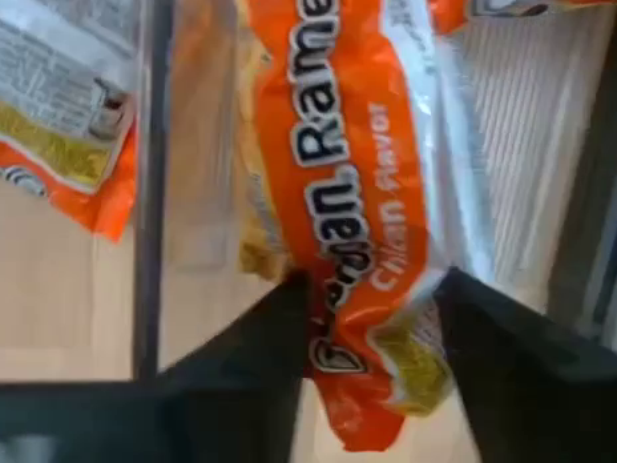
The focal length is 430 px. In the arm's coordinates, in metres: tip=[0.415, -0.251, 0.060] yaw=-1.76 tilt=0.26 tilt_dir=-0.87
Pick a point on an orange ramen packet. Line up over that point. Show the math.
Orange ramen packet: at (357, 212)
Spot straight below the gripper: (363, 296)
Gap right in the image ≈ -0.005 m
Gap up in the image ≈ 0.023 m
Image right, in the arm's axes = (cos(yaw), sin(yaw)) = (cos(-1.76), sin(-1.76)) = (-0.188, -0.982)
Image up, in the arm's axes = (-sin(yaw), cos(yaw)) = (0.982, -0.188)
Move = gap right × image right + gap up × image up = -0.005 × (-0.188, -0.982) + 0.023 × (0.982, -0.188) = (0.024, 0.001) m
Target = tip + move = (0.415, -0.251) + (0.024, 0.001) = (0.439, -0.250) m
Distance to move = √(0.024² + 0.001²) = 0.024 m
Already lined up (within 0.02 m)? 0.024 ≥ 0.02, so no
